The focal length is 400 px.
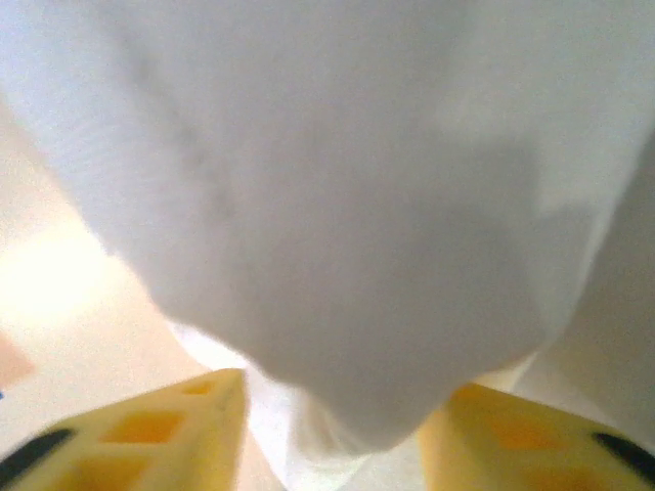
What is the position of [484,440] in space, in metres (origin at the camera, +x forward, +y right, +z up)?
(0.065, 0.026, -0.032)

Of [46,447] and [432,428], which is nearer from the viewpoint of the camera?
[46,447]

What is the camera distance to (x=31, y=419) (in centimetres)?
20.2

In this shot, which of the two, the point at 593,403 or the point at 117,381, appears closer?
the point at 593,403

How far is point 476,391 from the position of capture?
7.9 cm

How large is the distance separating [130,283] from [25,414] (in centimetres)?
8.3

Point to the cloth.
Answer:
(338, 205)

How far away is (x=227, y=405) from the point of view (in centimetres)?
8.2

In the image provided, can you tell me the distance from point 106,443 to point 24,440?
0.196 meters

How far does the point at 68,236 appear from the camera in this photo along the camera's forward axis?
177 millimetres

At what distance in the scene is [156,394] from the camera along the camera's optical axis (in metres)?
0.077

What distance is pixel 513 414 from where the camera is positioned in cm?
7.2

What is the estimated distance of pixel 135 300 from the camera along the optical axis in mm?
209

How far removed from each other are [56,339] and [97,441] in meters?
0.162

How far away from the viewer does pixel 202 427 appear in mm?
67

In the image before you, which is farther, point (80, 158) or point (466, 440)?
point (80, 158)

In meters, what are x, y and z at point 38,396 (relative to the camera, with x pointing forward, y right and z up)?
(0.199, -0.143, -0.075)
